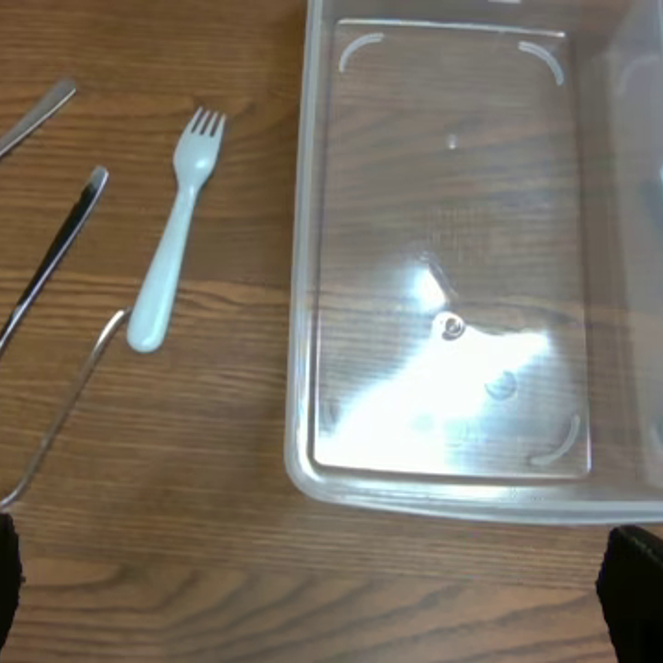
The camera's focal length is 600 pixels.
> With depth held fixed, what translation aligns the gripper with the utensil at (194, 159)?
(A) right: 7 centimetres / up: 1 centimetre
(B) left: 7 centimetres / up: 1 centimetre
(B)
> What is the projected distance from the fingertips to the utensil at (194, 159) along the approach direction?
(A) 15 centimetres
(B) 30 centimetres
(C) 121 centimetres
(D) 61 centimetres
(B)
